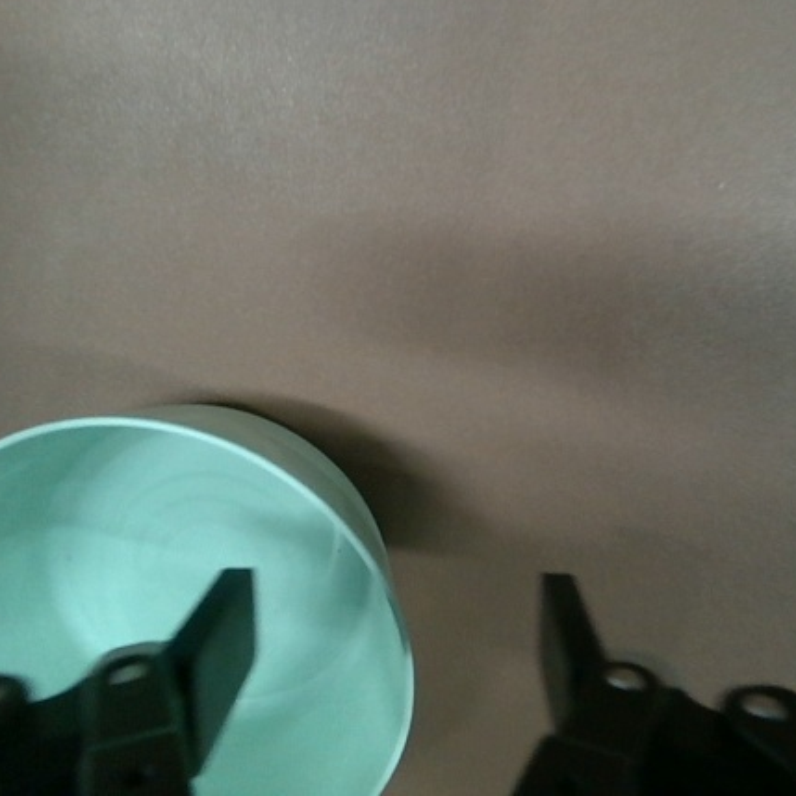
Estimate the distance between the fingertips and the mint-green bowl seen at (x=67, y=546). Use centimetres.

approx 9.9cm

